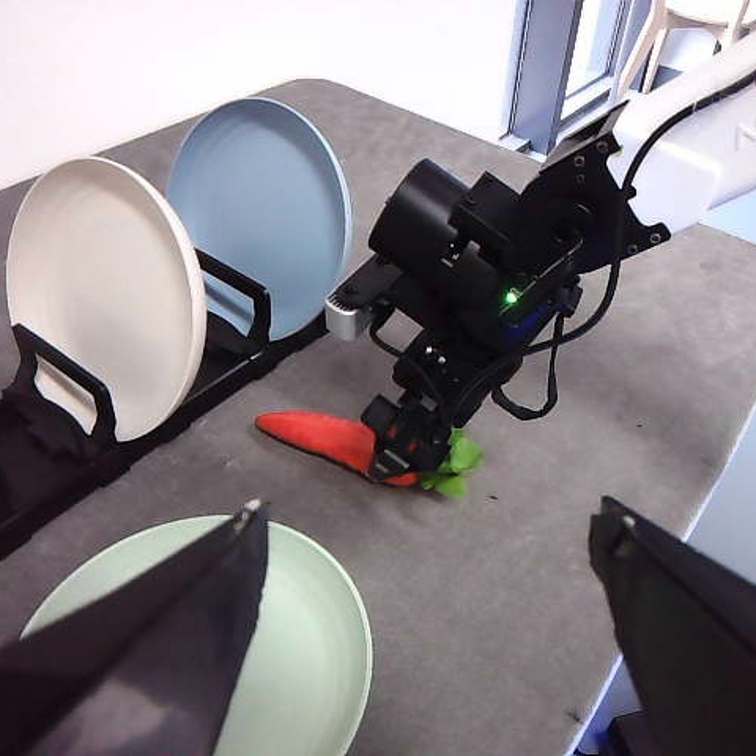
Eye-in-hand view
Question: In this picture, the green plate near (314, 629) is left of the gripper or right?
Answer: left

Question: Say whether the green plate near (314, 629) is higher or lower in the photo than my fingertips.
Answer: lower

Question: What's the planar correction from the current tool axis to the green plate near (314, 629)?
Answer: left: 7.3 cm and down: 22.5 cm

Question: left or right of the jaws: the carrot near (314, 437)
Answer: left

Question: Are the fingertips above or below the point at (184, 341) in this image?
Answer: below

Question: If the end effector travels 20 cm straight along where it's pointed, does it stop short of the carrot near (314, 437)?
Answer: yes

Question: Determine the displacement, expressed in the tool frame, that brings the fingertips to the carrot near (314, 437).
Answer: left: 9.1 cm, down: 15.9 cm and forward: 37.7 cm

